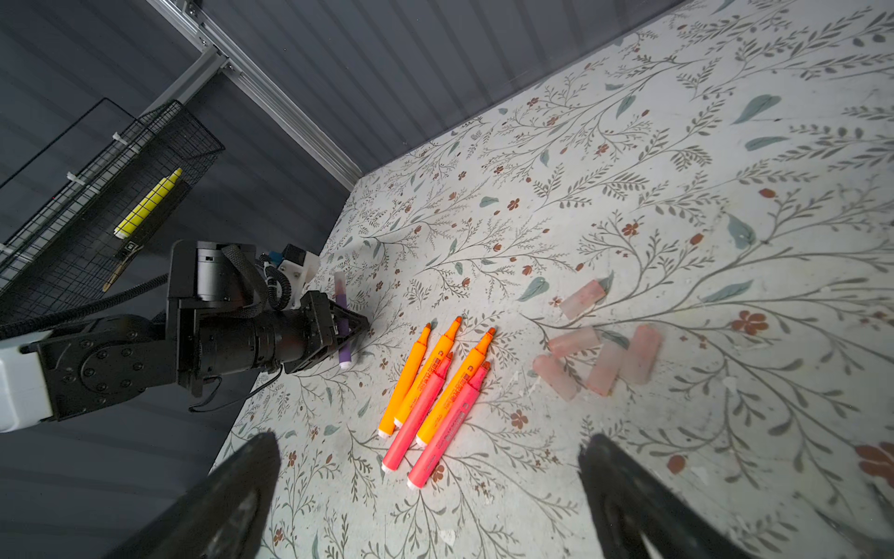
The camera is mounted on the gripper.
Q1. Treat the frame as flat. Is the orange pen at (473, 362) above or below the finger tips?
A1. above

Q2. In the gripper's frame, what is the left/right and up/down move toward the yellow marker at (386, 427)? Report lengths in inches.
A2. left by 2.0 and down by 7.5

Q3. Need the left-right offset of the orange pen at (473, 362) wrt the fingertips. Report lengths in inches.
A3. right by 1.4

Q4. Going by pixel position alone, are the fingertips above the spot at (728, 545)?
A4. yes

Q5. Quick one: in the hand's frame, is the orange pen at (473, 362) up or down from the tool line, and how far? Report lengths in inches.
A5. down by 4.5

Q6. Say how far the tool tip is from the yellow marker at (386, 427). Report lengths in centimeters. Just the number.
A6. 25.5

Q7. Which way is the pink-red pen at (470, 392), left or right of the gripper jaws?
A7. right

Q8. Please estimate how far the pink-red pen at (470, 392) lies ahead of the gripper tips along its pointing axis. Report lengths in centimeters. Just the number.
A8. 14.7

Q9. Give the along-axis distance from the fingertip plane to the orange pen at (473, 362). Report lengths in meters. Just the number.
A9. 0.170

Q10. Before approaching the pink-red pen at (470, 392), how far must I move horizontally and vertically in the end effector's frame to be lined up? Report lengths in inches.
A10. right by 1.2 and down by 5.1

